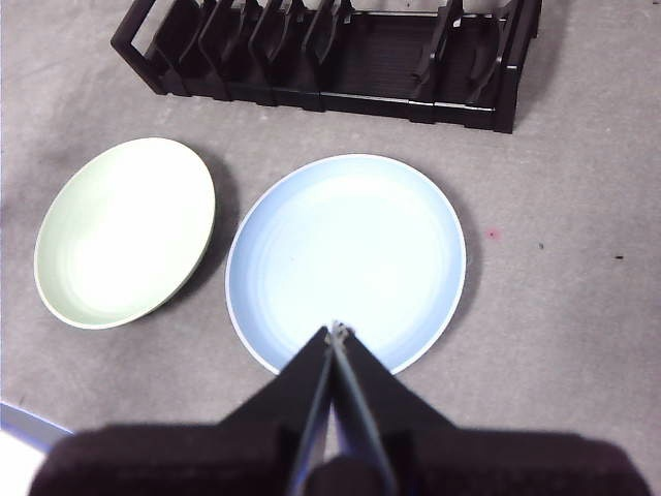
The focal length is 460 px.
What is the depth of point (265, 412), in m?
0.083
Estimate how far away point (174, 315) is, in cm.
42.8
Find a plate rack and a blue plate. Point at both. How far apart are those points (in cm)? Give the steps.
Plate rack: at (331, 52), depth ≈ 47.8 cm
Blue plate: at (347, 258), depth ≈ 40.1 cm
Difference in the image plane ≈ 21.0 cm
Depth difference = 47.8 − 40.1 = 7.7 cm
Straight-line distance = √(difference in the image plane² + depth difference²) = √(21.0² + 7.7²) = 22.4 cm
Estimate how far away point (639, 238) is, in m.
0.342
